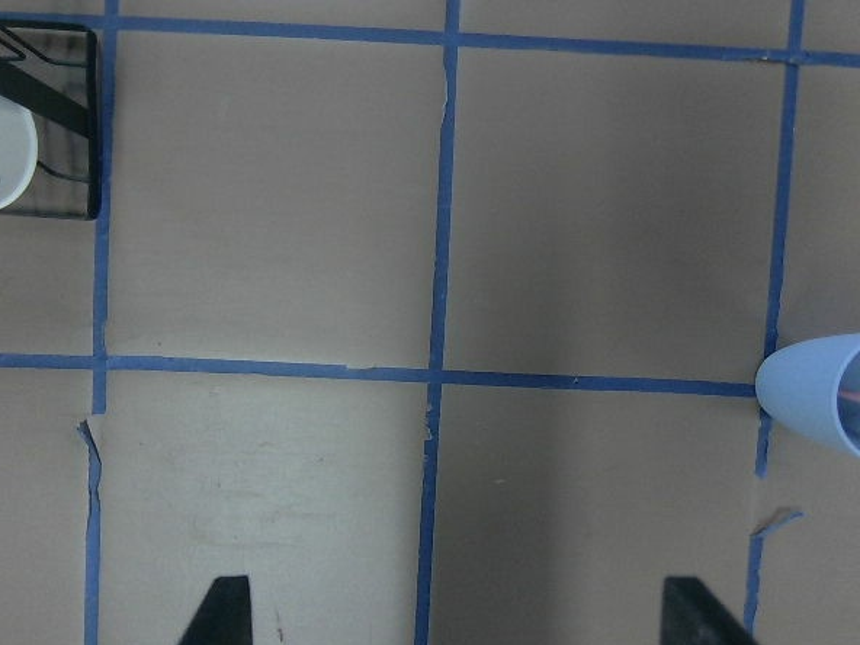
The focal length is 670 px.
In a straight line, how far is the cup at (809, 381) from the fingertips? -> around 33.9 centimeters
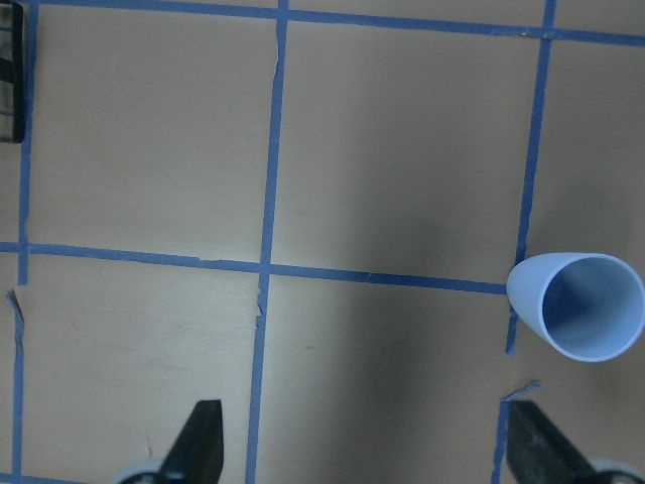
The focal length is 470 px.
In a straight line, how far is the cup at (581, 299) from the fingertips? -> around 33.5 centimeters
